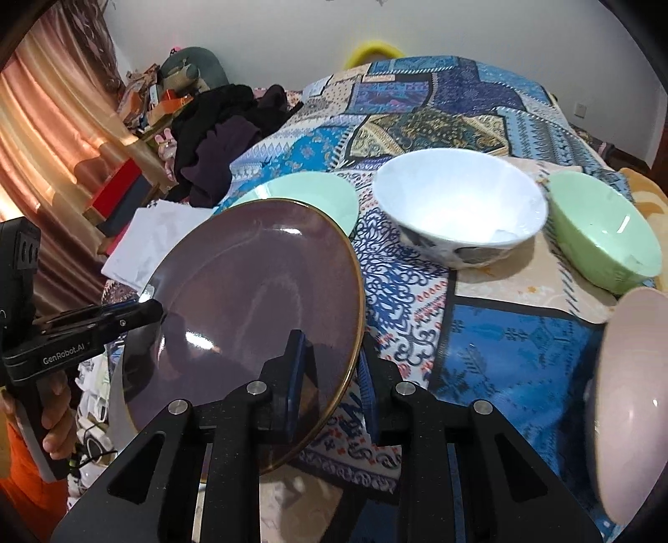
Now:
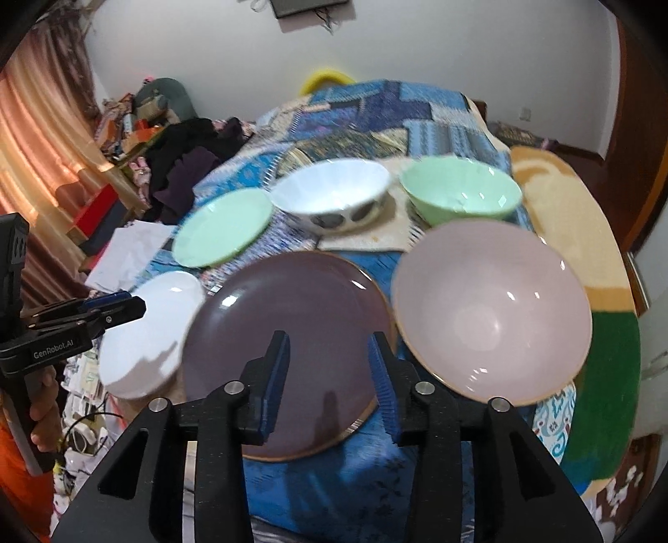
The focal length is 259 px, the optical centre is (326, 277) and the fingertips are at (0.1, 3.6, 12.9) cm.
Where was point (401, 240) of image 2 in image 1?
[561, 295]
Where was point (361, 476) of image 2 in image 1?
out of view
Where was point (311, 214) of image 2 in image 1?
[460, 244]
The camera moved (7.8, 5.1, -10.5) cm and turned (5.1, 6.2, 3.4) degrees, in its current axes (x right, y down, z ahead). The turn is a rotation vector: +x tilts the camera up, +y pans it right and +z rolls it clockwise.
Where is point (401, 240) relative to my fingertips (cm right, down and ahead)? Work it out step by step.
Match in image 1: (561, 295)
Lens distortion: too large to triangulate
Depth by eye ≈ 24.9 cm
Right of the camera ≈ 7.5 cm
Down from the camera ≈ -3.7 cm
Offset = (right, down, depth) − fingertips = (7.5, -3.7, 24.9) − (0.1, 3.6, 12.9) = (7.4, -7.3, 12.0) cm
Between the fingers? no
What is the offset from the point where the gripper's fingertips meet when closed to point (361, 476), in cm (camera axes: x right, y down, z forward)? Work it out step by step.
Match in image 1: out of view, so can't triangulate
Depth by eye ≈ 12.5 cm
Right of the camera ≈ 2.2 cm
Down from the camera ≈ 12.4 cm
Offset = (right, down, depth) − fingertips = (2.2, 12.4, 12.5) − (0.1, 3.6, 12.9) = (2.1, 8.8, -0.4) cm
Between the fingers? no
